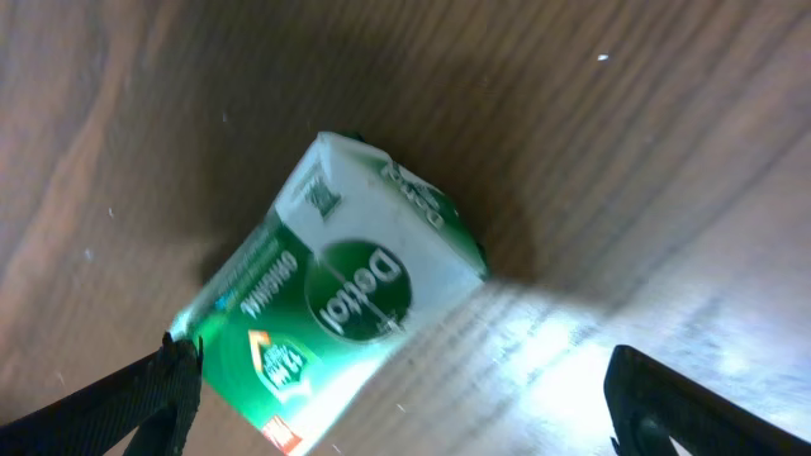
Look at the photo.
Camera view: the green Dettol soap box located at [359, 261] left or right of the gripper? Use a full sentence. Relative to the end effector, the green Dettol soap box falls on the left.
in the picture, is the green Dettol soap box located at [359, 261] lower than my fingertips No.
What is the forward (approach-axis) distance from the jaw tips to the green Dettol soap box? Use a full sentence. Along the tool axis, the green Dettol soap box sits beyond the tool tip by 1.7 centimeters.
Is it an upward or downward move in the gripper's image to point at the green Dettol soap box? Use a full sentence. In the camera picture, the jaws need to travel toward the green Dettol soap box by going up.
